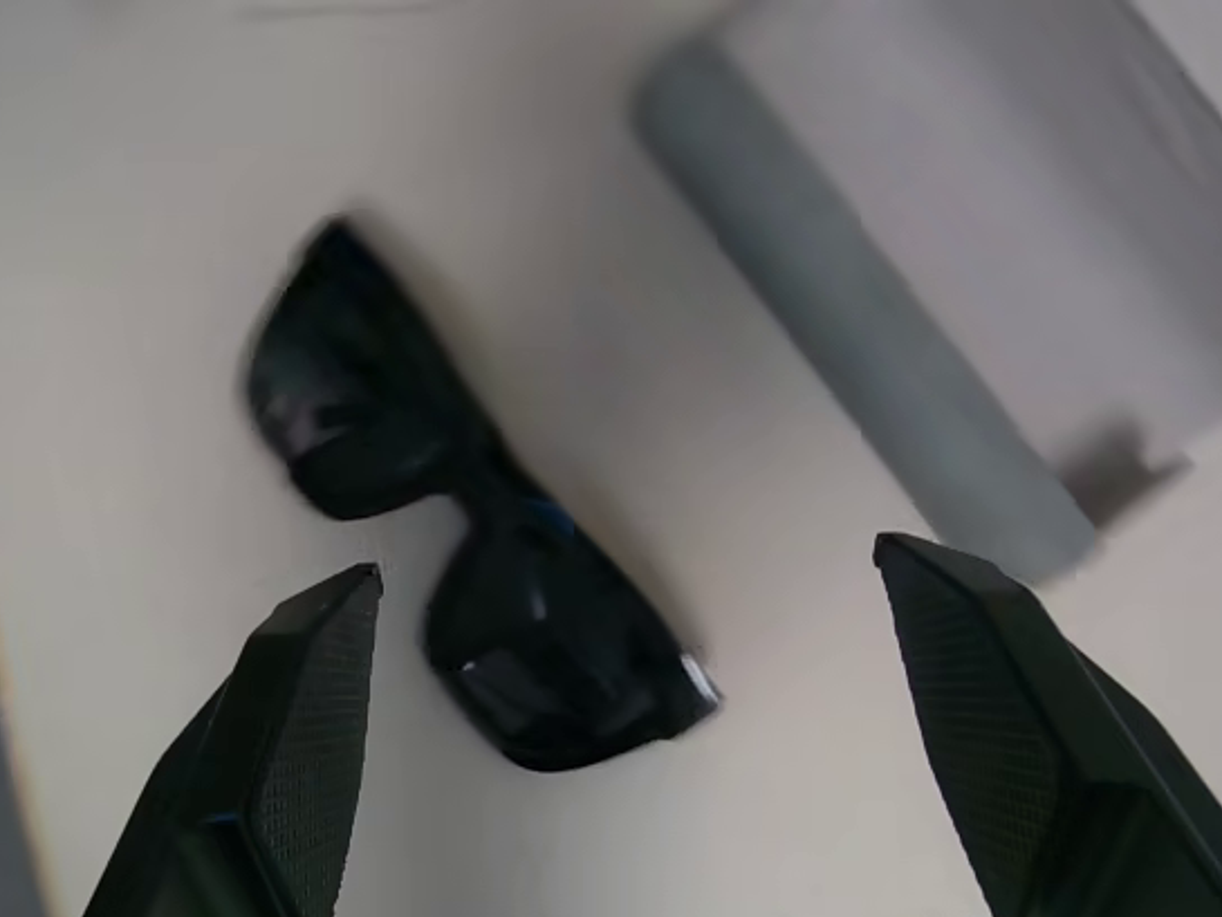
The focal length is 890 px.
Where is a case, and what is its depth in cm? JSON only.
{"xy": [976, 312], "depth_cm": 23.1}
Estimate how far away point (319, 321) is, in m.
0.209
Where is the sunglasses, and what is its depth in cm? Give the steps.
Pixel: (463, 579)
Endpoints: (276, 299), (630, 750)
Size in the image = √((630 - 276)² + (750 - 299)²) = 573 px
Actual size ≈ 13.6 cm
Depth = focal length × actual size / size in the image = 890 × 13.6 / 573 = 21.1 cm
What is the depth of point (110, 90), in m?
0.227
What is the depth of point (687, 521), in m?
0.221
